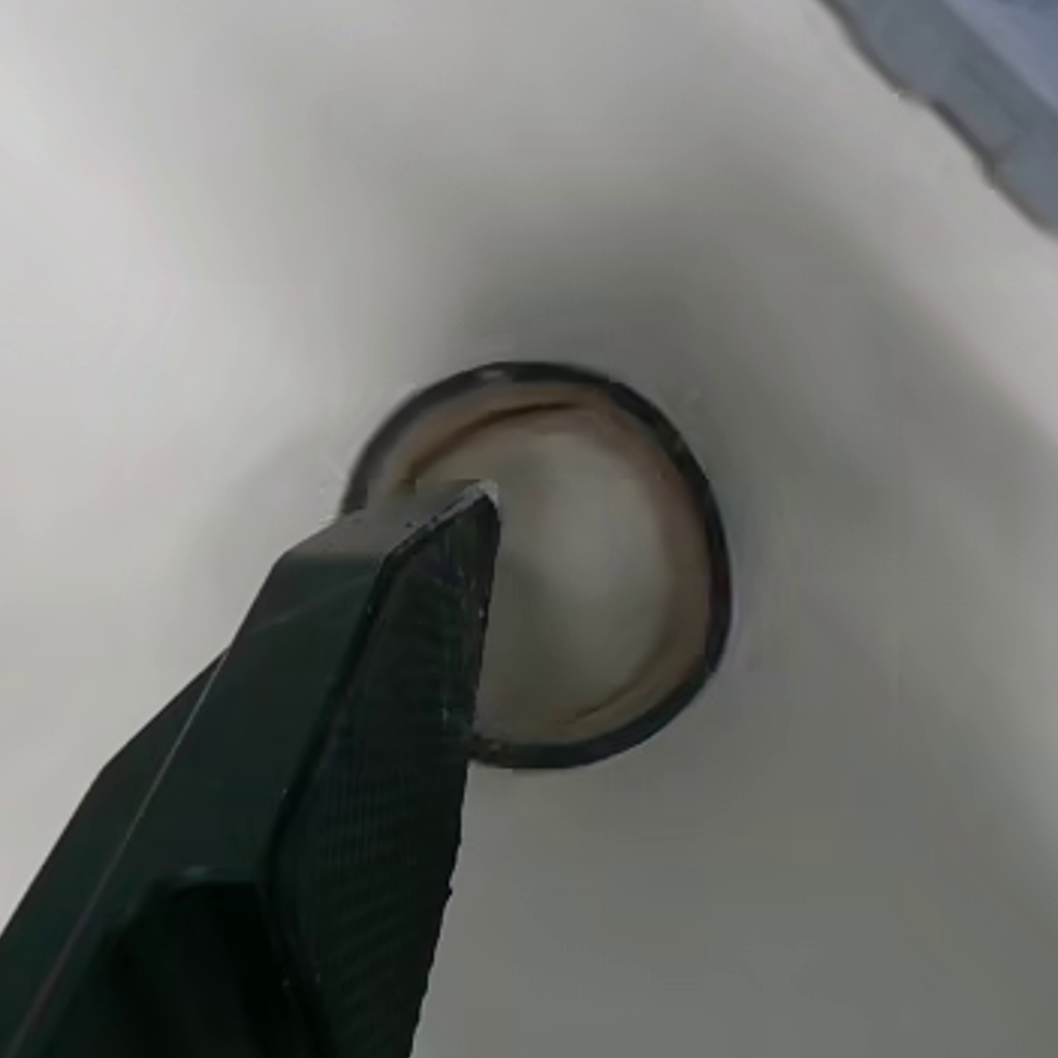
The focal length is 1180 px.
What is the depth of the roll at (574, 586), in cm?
13.0
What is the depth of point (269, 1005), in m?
0.060
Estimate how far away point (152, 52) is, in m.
0.137
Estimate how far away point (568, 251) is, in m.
0.141
